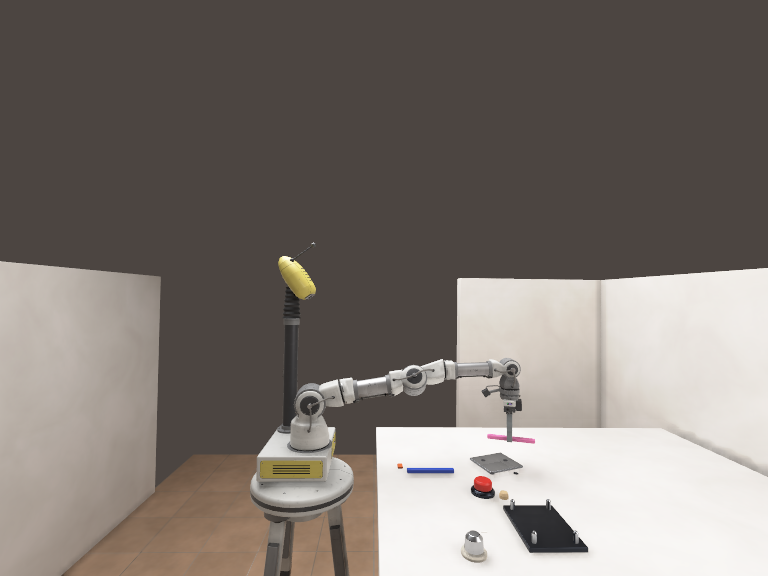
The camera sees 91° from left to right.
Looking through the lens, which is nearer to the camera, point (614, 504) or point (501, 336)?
point (614, 504)

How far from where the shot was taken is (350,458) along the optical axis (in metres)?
3.08

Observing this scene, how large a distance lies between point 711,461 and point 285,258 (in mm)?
1742

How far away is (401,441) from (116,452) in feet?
5.68

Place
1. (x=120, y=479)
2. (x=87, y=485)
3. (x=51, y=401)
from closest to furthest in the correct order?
(x=51, y=401) < (x=87, y=485) < (x=120, y=479)

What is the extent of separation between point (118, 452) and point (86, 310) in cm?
86.8

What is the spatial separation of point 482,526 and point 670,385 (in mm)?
1327

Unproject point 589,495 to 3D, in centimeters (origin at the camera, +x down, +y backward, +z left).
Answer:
(62.6, -113.2, -62.0)

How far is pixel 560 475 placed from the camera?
125.8 centimetres

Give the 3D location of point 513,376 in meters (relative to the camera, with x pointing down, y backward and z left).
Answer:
(0.306, -1.296, -0.448)

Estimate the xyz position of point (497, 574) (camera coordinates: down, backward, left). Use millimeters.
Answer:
(614, -803, -243)

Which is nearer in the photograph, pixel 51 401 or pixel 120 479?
pixel 51 401

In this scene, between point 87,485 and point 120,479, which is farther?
point 120,479

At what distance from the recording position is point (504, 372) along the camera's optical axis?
4.219ft

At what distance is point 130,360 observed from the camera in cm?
224.7

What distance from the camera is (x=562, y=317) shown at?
226.4 centimetres

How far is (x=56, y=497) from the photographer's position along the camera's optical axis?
1731 millimetres

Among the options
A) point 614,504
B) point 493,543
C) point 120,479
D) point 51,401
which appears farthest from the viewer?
point 120,479

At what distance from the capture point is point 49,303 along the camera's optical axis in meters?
1.68

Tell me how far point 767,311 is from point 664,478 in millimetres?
691

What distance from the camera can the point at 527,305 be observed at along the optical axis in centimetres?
225.9

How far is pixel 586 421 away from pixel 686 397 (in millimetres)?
695

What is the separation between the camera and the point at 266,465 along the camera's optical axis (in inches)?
46.12
